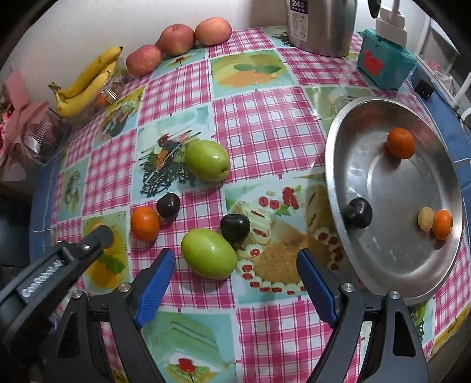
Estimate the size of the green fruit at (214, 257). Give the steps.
Real size ~ 4.9 cm
Edge pixels: (184, 236), (232, 271)
Size in the image = sqrt((232 - 184)**2 + (271 - 236)**2) = 59 px
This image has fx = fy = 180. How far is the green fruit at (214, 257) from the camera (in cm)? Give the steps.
Depth = focal length * real size / size in the image = 180 * 4.9 / 59 = 14.9 cm
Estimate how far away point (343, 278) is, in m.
0.141
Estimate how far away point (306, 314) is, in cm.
13.9
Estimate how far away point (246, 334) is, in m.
0.144
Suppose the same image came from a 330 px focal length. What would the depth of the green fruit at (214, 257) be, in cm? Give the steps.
Depth = focal length * real size / size in the image = 330 * 4.9 / 59 = 27.4 cm
